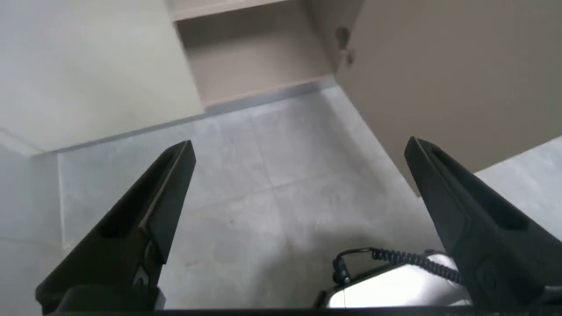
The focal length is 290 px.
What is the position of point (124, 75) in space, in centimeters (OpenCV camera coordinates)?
(-29.1, -15.9, 53.3)

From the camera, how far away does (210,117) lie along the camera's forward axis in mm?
853

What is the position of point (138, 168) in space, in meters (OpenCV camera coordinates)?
(-0.390, 0.020, 0.786)

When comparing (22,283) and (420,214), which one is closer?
(22,283)

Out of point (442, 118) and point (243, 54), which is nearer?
point (442, 118)

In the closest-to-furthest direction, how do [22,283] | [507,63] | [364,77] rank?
[507,63] < [22,283] < [364,77]

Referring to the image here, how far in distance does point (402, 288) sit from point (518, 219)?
21.05 inches

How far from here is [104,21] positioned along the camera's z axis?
16.53 inches

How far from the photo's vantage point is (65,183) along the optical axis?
747 millimetres

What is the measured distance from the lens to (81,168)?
76.8cm

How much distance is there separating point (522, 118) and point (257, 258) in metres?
0.614

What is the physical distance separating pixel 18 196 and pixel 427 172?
74.2 centimetres

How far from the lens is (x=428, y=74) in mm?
560

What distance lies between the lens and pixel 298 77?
0.798m

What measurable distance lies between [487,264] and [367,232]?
0.742m

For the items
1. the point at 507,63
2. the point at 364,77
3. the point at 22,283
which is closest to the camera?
the point at 507,63

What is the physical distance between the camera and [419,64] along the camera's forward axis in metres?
0.573

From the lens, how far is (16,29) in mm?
391

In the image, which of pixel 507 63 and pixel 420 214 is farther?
pixel 420 214

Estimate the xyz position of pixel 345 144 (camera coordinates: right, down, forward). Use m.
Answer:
(0.202, -0.050, 0.873)

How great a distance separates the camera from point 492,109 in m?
0.469

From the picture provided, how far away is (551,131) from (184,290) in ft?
2.559

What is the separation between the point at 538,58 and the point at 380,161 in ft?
1.650
